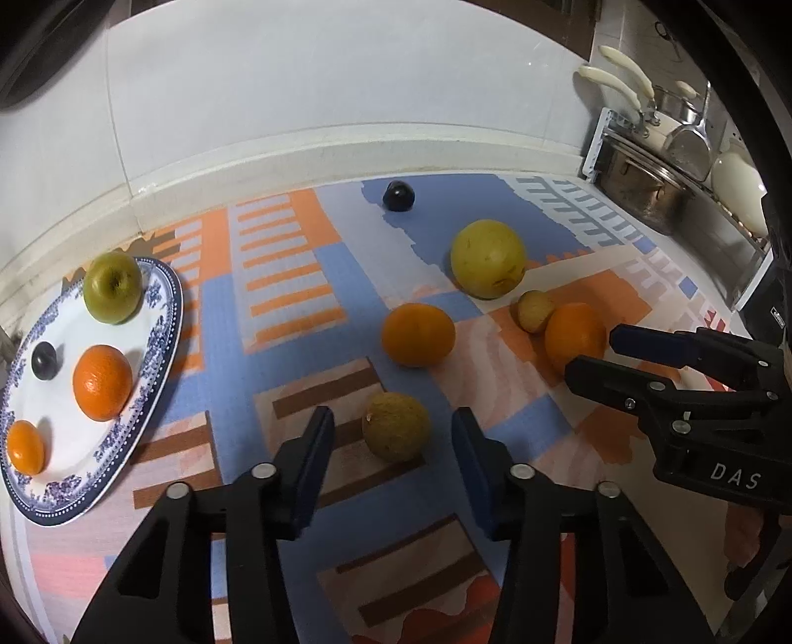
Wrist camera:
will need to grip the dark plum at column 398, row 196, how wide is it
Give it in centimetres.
2.8
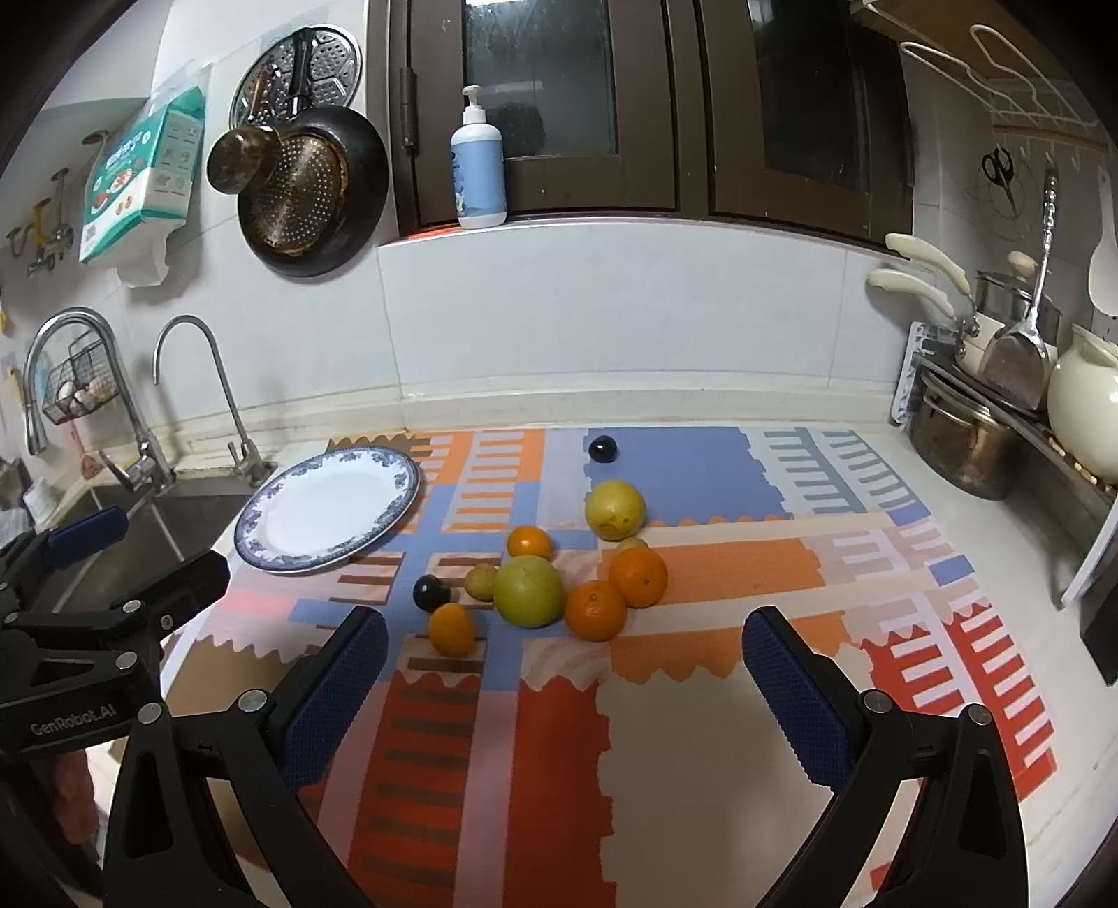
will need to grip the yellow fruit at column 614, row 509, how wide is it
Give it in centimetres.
5.0
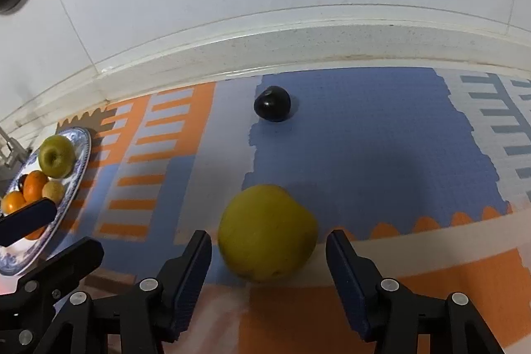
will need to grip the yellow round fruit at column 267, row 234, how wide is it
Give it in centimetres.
4.6
